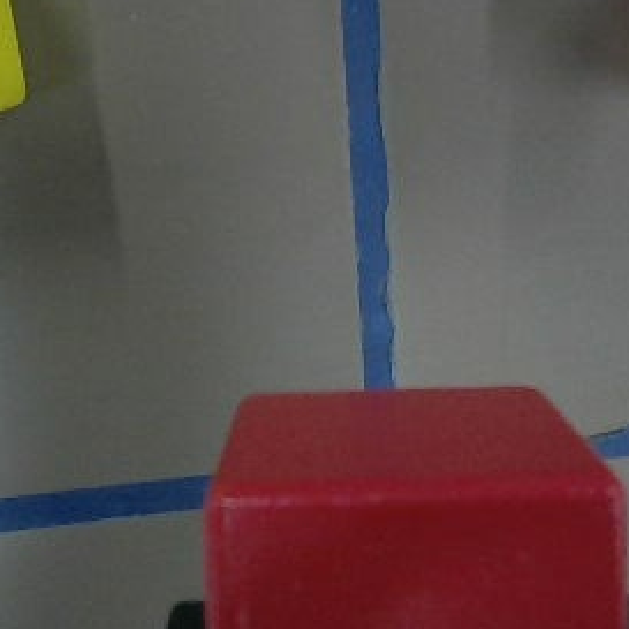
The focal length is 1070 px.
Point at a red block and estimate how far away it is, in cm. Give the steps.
Location: (418, 547)
Edges: (208, 605), (625, 605)
Span in the image = 625 − 208 = 417 px
Physical span ≈ 5.0 cm
Depth = focal length × physical span ÷ span in the image = 1070 × 5.0 ÷ 417 = 12.8 cm
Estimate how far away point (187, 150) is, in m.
0.28
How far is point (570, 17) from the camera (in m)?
0.28
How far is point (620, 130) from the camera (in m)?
0.29
